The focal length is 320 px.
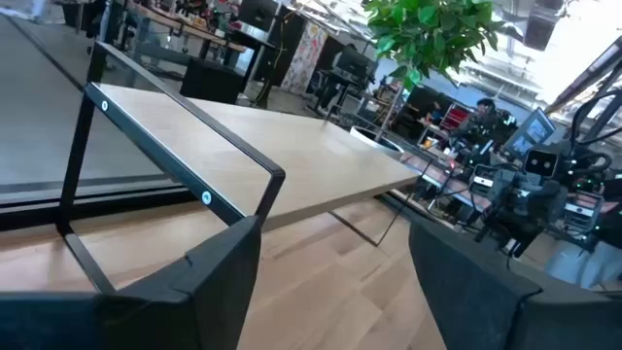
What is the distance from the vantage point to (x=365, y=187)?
318 millimetres

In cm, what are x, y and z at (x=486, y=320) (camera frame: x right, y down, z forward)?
(3.9, 3.2, 7.0)

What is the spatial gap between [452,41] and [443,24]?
1.36 inches

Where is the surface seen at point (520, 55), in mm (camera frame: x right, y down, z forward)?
(2137, -1253, 3208)

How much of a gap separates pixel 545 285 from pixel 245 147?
145mm

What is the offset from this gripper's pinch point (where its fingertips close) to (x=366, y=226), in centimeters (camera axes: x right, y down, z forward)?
(9.6, 7.6, 50.9)

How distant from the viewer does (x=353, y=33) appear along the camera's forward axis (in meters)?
3.820

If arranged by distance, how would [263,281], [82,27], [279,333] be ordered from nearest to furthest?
[279,333], [263,281], [82,27]

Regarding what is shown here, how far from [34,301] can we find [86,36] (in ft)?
18.484

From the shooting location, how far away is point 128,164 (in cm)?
204.2

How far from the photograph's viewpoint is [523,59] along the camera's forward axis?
3199mm

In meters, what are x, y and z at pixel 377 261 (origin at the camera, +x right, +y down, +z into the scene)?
(0.105, 0.136, 0.512)

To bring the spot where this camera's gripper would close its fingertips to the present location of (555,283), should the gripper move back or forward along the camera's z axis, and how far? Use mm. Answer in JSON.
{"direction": "back", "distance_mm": 46}

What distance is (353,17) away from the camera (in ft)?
12.444

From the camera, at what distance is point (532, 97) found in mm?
3228

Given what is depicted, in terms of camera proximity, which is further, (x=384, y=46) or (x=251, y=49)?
(x=251, y=49)

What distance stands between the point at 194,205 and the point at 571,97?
3.829 metres

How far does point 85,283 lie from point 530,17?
3833mm

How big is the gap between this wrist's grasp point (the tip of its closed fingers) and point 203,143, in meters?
0.166

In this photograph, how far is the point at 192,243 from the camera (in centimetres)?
36.0

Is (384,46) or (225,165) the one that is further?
(384,46)

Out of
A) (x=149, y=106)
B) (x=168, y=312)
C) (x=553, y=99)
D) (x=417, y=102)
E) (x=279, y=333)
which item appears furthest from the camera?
(x=417, y=102)

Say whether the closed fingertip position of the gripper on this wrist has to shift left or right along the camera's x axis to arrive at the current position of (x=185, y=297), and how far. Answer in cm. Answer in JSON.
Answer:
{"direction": "left", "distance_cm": 3.3}

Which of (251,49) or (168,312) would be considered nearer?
(168,312)

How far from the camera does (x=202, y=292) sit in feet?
0.197

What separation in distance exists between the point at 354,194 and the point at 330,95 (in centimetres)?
393.1

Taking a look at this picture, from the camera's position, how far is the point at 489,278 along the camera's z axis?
2.69 inches
